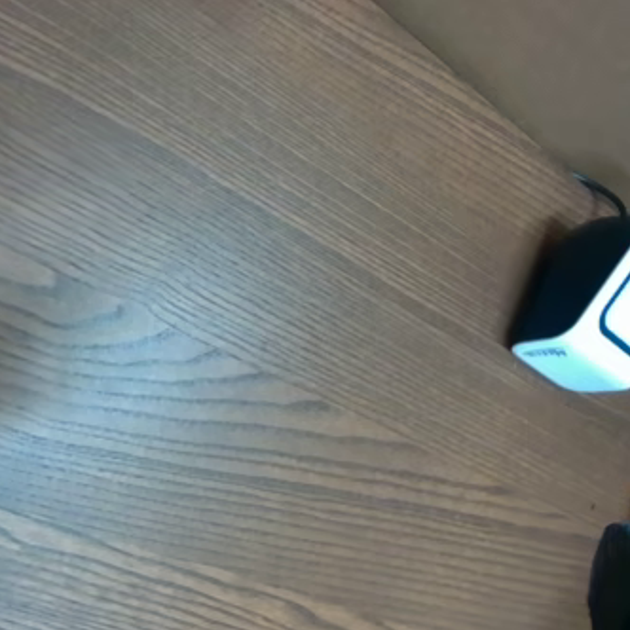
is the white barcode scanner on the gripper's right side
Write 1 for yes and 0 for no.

1

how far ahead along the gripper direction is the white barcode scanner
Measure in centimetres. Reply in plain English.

Roughly 31.9 cm.

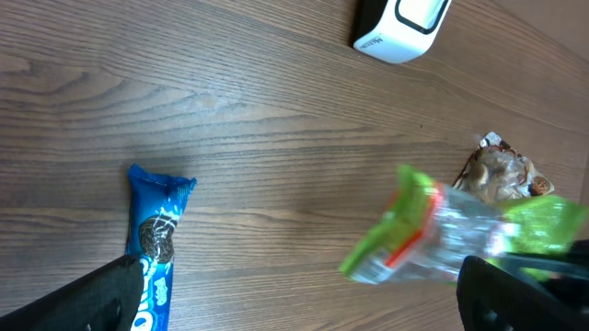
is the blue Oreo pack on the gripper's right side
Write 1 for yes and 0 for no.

0

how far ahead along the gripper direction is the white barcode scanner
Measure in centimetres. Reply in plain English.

Roughly 30.7 cm.

